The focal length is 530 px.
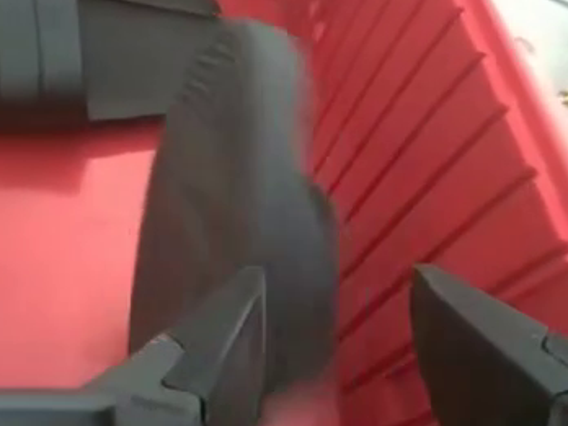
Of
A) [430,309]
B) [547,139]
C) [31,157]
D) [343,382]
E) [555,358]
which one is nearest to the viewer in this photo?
[555,358]

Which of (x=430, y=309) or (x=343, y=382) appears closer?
(x=430, y=309)

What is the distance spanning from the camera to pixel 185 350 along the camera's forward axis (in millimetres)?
69

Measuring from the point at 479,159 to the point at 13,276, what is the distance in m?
0.263

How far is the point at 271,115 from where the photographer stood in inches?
5.70

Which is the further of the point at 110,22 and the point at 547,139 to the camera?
the point at 110,22

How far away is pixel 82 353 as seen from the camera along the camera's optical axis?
299mm

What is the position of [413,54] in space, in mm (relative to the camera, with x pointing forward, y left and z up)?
(284, -71, 86)

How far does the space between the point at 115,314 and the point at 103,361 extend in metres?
0.029

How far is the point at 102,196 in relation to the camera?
35.9cm

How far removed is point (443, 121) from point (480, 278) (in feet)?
0.259

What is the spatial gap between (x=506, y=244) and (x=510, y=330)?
0.145 metres

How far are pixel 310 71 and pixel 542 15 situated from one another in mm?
3074

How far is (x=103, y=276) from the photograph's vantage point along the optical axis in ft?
1.081

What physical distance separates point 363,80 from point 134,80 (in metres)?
0.153

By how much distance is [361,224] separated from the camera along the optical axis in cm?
32.2

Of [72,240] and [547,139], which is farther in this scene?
[72,240]

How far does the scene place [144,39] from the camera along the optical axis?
0.357 metres

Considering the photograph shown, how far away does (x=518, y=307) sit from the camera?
0.200 meters

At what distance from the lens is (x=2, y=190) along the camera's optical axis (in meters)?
0.338

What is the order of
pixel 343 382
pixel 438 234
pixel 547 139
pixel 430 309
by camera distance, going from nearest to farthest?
1. pixel 430 309
2. pixel 547 139
3. pixel 438 234
4. pixel 343 382

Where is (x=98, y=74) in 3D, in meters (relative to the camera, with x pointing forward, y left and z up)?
(0.341, 0.120, 0.090)

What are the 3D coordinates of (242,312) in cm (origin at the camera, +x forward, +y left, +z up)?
(8.1, 0.6, -1.5)
